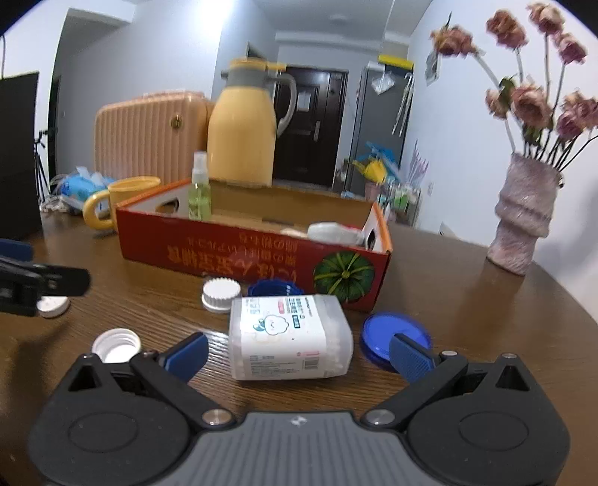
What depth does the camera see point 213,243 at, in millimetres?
Around 276 mm.
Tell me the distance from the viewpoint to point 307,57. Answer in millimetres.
Point 307,57 sits about 3594 mm away.
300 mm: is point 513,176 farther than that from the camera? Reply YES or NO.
YES
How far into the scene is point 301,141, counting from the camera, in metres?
Point 301,141 sits about 4.243 m away.
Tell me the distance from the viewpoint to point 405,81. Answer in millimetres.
Estimated at 2291 mm.
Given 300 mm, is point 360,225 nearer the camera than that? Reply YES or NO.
NO
